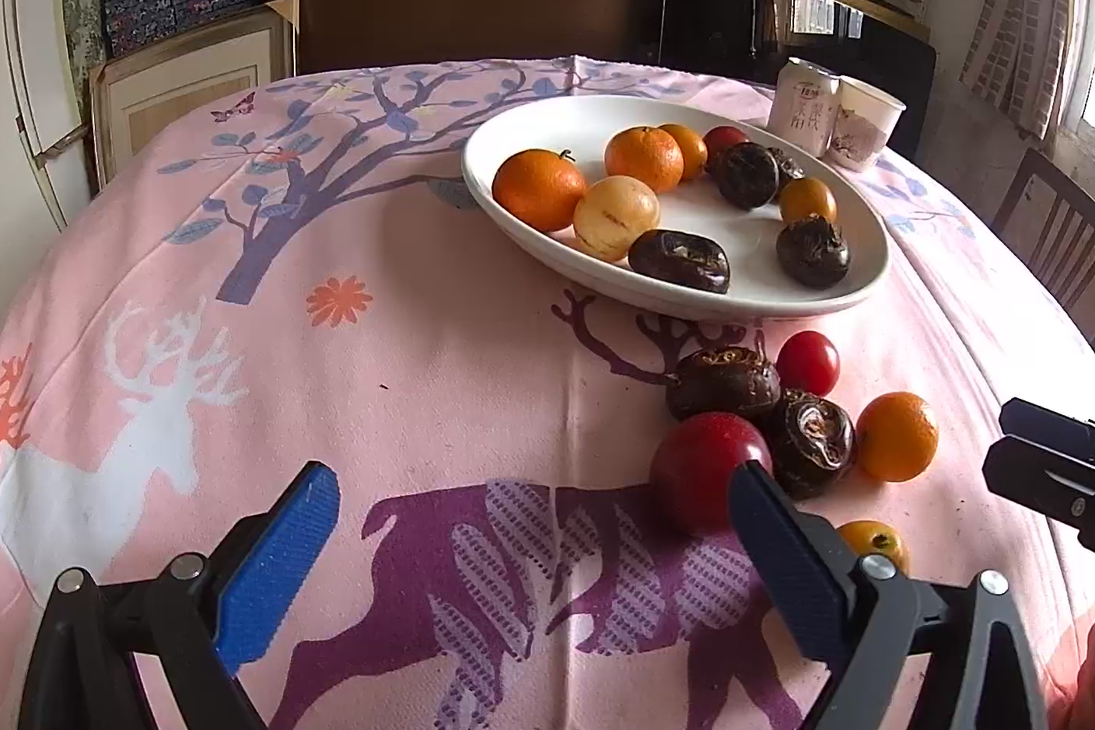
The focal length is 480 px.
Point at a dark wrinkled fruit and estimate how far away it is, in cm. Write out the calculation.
Pixel: (687, 259)
Edge pixels: (630, 246), (730, 270)
Size in pixels = √((730 − 630)² + (270 − 246)²) = 103 px
Physical size ≈ 4.4 cm
Depth = focal length × physical size ÷ size in pixels = 480 × 4.4 ÷ 103 = 20.5 cm
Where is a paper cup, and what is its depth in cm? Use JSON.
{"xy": [869, 115], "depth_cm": 33.0}
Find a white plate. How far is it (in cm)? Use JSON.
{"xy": [561, 122], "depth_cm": 31.8}
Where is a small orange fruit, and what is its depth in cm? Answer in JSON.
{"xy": [898, 431], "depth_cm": 13.4}
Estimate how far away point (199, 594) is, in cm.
5.6
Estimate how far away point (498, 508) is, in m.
0.145
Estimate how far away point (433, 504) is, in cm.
14.4
